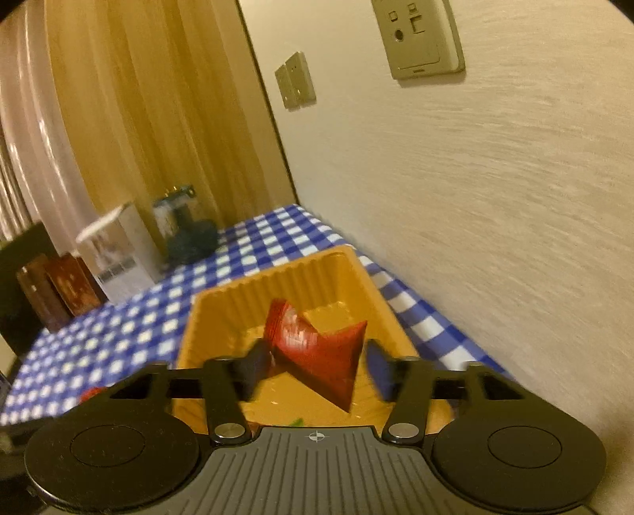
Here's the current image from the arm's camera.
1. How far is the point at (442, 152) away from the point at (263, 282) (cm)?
About 25.7 cm.
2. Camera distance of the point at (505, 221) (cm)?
18.0 cm.
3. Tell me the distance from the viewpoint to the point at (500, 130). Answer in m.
Depth: 0.150 m.
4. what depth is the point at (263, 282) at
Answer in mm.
Around 372 mm.
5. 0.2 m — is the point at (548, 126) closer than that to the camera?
yes
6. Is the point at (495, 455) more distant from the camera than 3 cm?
yes
